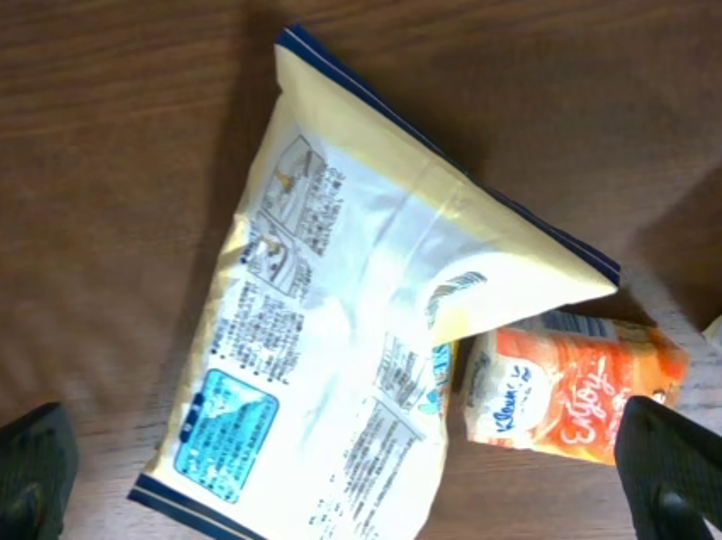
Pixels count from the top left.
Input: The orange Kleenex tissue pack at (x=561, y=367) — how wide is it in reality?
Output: 0.077 metres
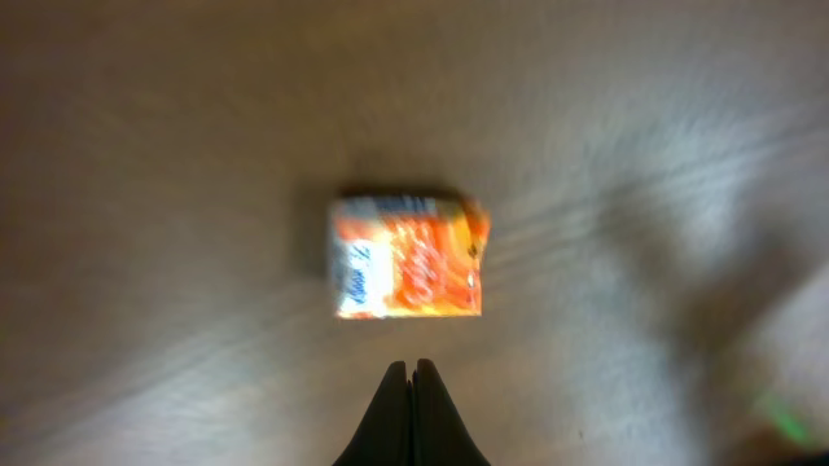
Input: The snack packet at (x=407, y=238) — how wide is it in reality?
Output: 0.069 metres
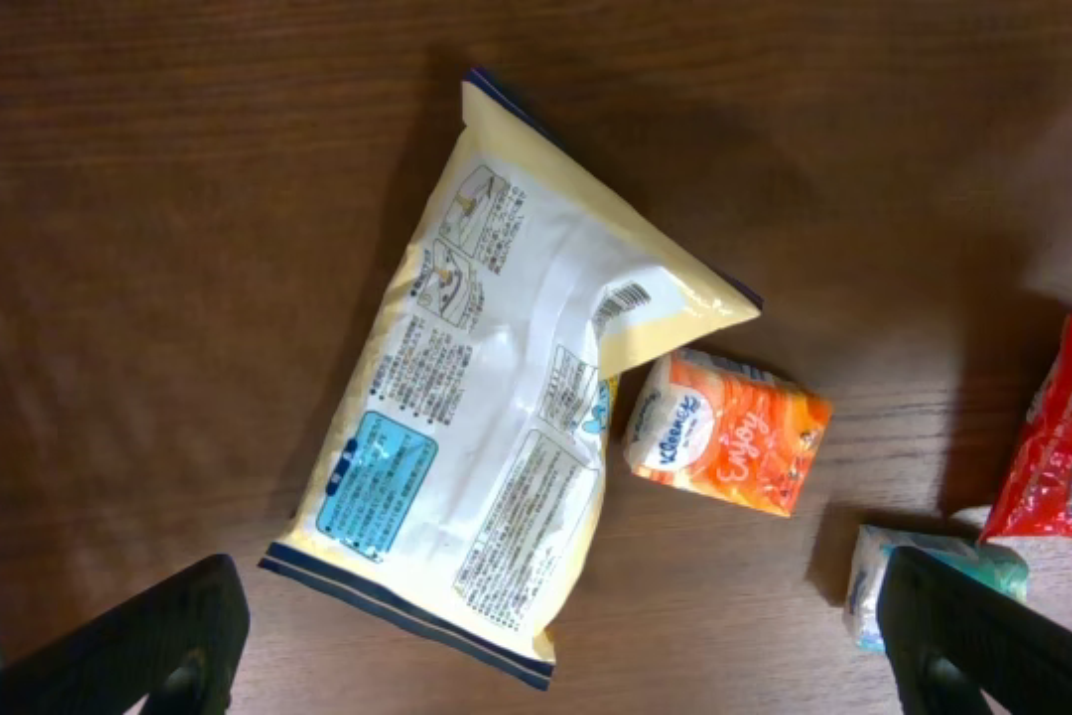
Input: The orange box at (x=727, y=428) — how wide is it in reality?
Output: 0.077 metres
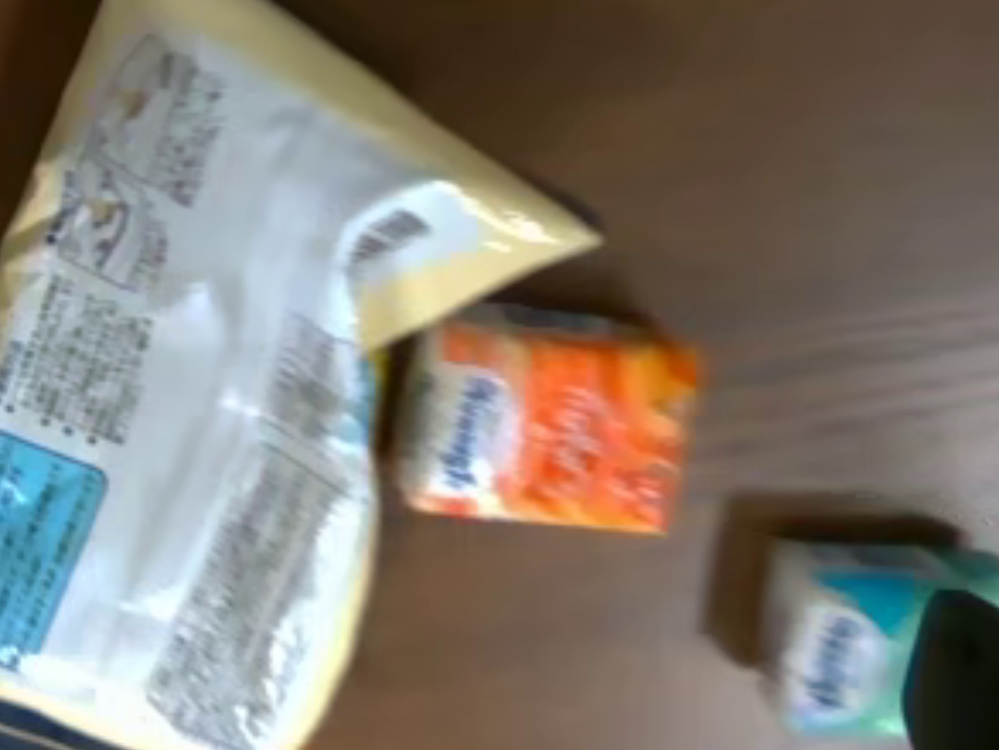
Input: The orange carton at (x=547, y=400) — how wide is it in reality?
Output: 0.077 metres
